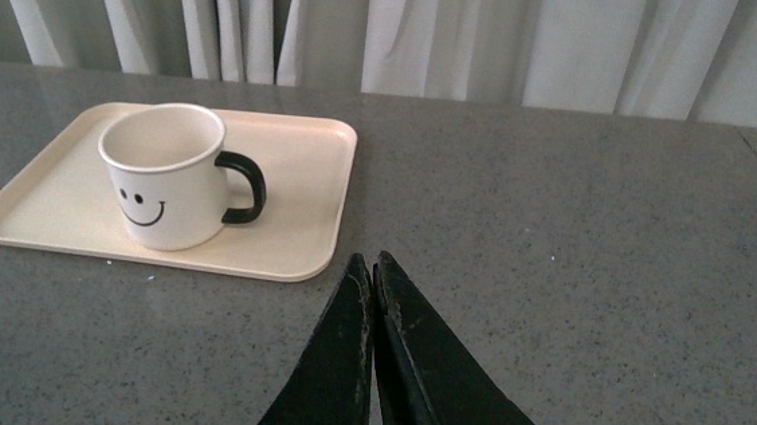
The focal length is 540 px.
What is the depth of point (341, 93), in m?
0.660
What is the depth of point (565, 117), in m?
0.611
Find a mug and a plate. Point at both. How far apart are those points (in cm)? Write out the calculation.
Mug: at (168, 196), depth ≈ 38.5 cm
Plate: at (57, 205), depth ≈ 47.6 cm
Difference in the image plane ≈ 12.8 cm
Depth difference = 47.6 - 38.5 = 9.1 cm
Total distance = sqrt(difference in the image plane^2 + depth difference^2) = sqrt(12.8^2 + 9.1^2) = 15.7 cm
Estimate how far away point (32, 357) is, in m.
0.347
